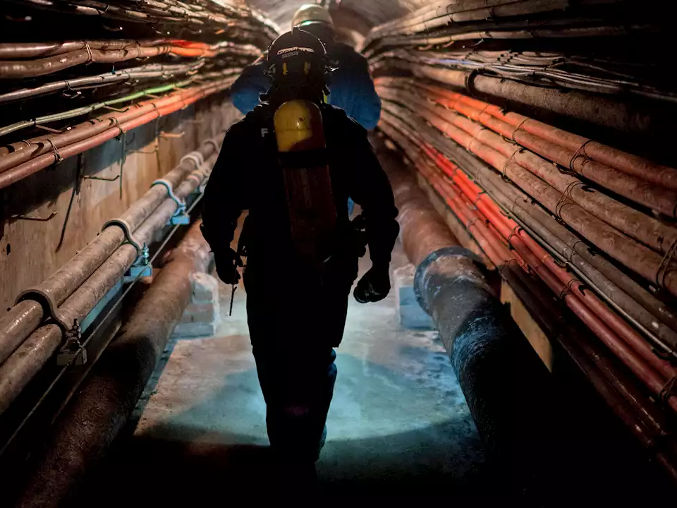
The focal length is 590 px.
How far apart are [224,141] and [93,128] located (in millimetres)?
1549

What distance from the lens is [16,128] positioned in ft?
10.5

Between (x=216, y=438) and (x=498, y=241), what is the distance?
3.13m

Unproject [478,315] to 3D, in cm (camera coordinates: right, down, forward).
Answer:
(98, 43, 422)

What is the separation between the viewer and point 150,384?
466cm

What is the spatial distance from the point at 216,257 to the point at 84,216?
253 cm

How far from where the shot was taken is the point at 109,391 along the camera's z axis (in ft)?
11.2

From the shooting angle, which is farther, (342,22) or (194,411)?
(342,22)

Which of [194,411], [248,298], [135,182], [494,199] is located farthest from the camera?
[135,182]

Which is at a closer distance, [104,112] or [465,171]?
[104,112]

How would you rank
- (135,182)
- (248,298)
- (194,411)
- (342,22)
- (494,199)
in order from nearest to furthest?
(248,298)
(194,411)
(494,199)
(135,182)
(342,22)

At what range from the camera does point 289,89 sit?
323 cm

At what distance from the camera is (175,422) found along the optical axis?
4146 mm

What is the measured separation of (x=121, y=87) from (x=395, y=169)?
17.9 ft

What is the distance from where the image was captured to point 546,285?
14.5 ft

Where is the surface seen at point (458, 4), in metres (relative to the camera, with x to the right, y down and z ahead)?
(1.26, -2.65, 6.38)

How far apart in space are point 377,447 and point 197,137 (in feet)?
28.2

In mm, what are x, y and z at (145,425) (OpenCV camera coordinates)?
(-1366, 1211, 4101)

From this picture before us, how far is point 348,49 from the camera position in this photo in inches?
213

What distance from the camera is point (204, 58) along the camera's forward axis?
344 inches

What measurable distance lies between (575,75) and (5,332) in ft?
11.5

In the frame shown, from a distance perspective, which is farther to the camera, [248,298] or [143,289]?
[143,289]

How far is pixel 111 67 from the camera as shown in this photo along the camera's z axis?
4.83 m
